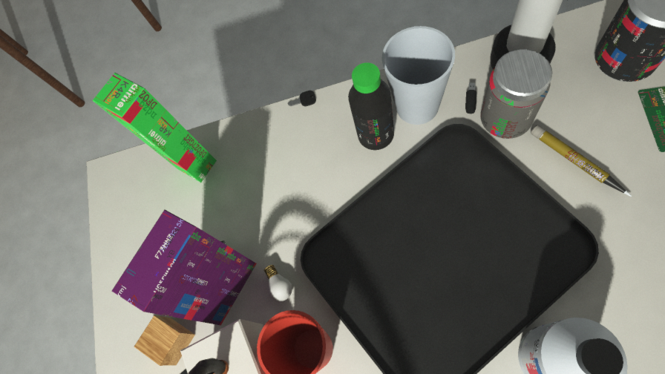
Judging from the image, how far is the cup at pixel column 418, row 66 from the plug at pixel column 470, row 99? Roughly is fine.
8 centimetres.
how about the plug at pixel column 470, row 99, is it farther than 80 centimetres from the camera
No.
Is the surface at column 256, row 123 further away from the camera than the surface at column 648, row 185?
Yes.
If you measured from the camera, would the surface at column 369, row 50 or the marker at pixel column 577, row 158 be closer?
The marker at pixel column 577, row 158.
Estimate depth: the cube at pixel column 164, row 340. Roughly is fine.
52 centimetres.
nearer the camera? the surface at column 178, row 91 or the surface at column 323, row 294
The surface at column 323, row 294.
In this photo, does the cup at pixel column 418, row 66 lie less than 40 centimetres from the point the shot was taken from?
No.
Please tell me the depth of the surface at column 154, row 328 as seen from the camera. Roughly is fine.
53 centimetres.
